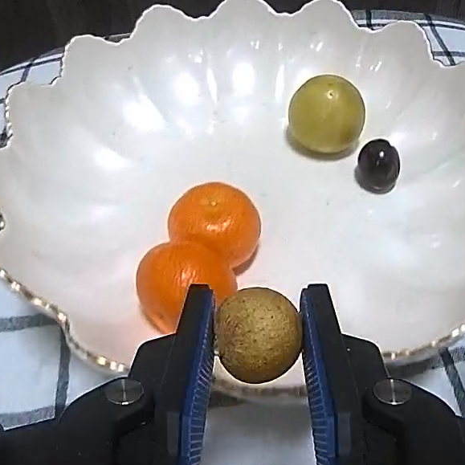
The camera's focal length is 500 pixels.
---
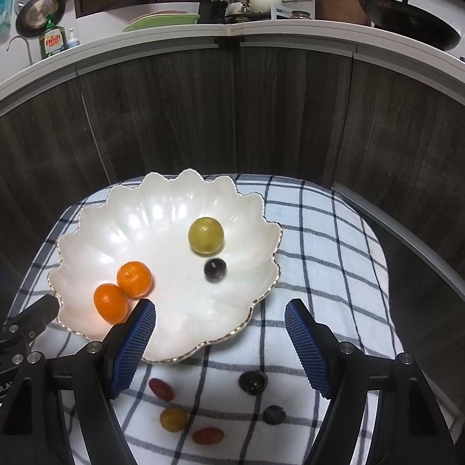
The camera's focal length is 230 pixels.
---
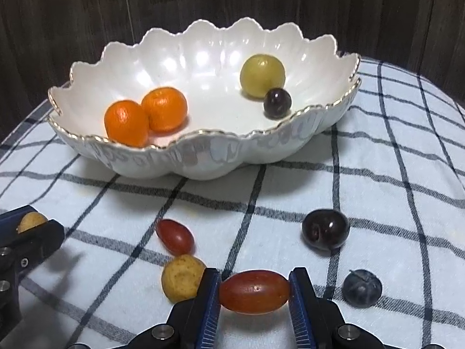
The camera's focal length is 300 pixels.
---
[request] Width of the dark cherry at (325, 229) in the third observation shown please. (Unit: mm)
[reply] 28
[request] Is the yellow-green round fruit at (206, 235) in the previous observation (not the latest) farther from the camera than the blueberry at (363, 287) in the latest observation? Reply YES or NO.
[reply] YES.
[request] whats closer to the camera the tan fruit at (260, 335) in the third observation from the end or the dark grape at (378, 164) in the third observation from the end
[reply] tan fruit
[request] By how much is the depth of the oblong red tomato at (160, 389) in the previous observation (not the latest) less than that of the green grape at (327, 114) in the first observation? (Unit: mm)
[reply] 101
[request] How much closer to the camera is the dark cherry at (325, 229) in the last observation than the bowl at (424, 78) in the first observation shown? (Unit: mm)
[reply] 137
